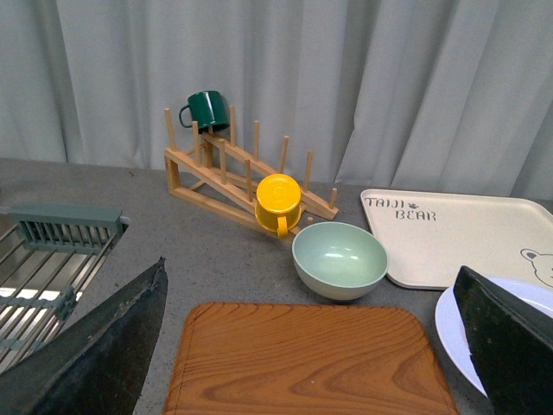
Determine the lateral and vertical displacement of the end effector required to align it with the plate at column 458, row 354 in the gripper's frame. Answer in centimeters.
To center the plate at column 458, row 354 on the tool axis, the gripper moves 19.8 centimeters right and 26.8 centimeters down.
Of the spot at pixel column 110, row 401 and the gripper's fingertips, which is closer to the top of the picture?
The gripper's fingertips are nearer the top of the picture than the spot at pixel column 110, row 401.
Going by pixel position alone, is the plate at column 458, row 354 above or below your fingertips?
In the 2D image, the plate at column 458, row 354 is below the fingertips.
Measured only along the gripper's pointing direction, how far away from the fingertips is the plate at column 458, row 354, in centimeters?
17.7 centimeters or so.
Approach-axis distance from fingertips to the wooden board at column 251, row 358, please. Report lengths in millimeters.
Approx. 178 millimeters.
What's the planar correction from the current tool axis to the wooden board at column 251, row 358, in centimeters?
Move the gripper 3.9 centimeters left and 27.4 centimeters down.
